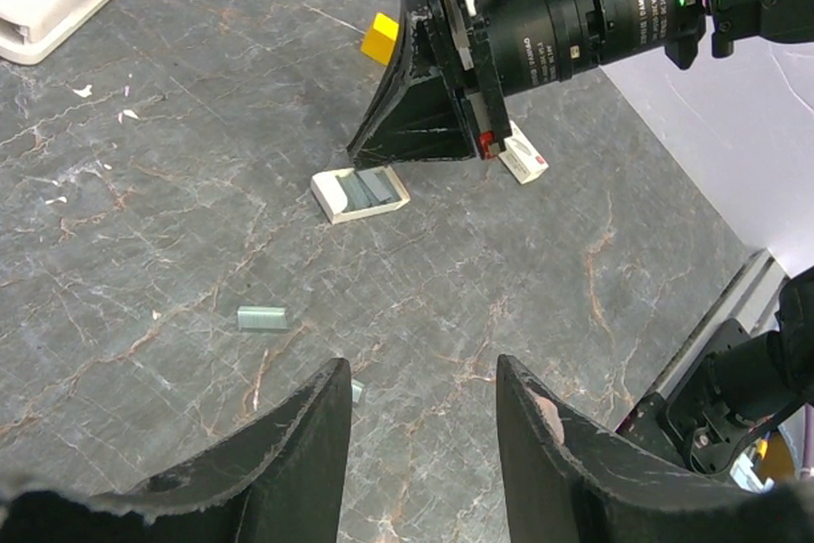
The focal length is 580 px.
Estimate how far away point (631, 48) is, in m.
0.29
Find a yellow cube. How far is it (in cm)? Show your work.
Position in the image: (379, 43)
Edge pixels: (372, 58), (392, 18)
Size in the image = √((392 - 372)² + (58 - 18)²) = 45 px
Real size ≈ 3.4 cm
Depth = focal length × real size / size in the image = 580 × 3.4 / 45 = 43.8 cm
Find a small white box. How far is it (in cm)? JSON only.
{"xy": [524, 160], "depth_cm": 49.3}
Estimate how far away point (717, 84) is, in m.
0.68
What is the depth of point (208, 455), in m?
0.09
